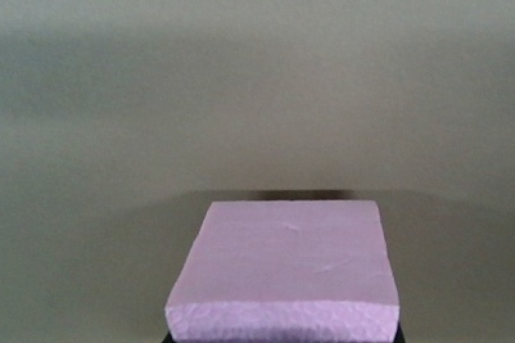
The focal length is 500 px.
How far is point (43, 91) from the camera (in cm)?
18.4
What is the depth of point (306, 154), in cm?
19.2
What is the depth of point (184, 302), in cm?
12.4
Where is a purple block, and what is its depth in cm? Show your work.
Pixel: (281, 307)
Edge pixels: (170, 331), (394, 331)
Span in pixels = 394 − 170 = 224 px
True span ≈ 5.7 cm
Distance = focal length × true span ÷ span in pixels = 500 × 5.7 ÷ 224 = 12.7 cm
